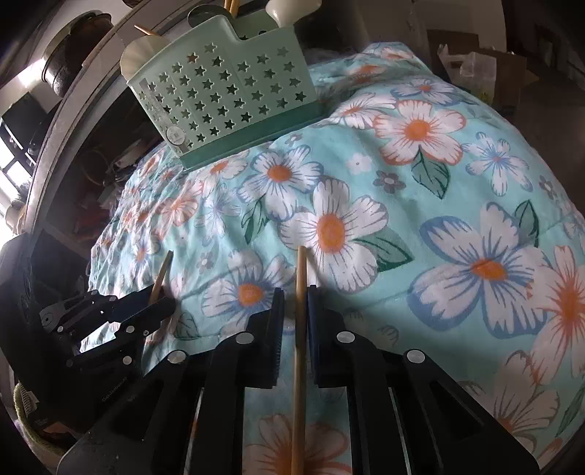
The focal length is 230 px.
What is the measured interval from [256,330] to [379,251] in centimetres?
6.6

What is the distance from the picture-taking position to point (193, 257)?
0.161m

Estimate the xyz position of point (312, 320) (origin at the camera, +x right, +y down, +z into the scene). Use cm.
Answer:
(0.5, 3.2, 8.6)

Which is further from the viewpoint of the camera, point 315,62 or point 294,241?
point 315,62

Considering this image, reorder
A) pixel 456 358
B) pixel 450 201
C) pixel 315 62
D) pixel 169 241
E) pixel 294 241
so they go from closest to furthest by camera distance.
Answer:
pixel 456 358
pixel 450 201
pixel 294 241
pixel 169 241
pixel 315 62

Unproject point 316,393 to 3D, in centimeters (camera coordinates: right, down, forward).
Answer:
(0.8, 7.4, 8.9)

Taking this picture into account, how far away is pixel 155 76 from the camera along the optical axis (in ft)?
0.455

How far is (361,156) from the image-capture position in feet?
0.441

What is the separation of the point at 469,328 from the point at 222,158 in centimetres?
24.6

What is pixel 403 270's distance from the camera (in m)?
0.094

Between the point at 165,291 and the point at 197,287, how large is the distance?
41mm

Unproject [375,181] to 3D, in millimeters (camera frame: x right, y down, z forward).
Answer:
(44, -34, 121)

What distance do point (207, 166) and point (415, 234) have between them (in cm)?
21.0

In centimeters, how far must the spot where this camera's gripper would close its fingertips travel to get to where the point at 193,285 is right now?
8.1

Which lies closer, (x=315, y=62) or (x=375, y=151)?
(x=375, y=151)

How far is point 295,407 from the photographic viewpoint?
0.085m

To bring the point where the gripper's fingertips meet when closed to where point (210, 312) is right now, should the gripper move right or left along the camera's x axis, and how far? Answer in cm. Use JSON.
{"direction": "left", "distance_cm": 6.0}

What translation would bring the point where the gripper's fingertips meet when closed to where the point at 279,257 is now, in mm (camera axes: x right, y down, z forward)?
(-13, -27, 1)

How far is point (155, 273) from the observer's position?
0.568ft

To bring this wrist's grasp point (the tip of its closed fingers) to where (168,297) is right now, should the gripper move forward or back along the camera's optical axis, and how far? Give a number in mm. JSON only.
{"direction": "forward", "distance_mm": 20}

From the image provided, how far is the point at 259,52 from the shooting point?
13.9 centimetres

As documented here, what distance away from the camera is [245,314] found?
12.5 cm

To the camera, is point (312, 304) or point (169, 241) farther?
point (169, 241)

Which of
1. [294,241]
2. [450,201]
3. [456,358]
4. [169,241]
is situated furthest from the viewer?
[169,241]

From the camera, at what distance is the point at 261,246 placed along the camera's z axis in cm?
13.9

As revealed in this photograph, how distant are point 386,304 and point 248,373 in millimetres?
65

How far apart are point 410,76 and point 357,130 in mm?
122
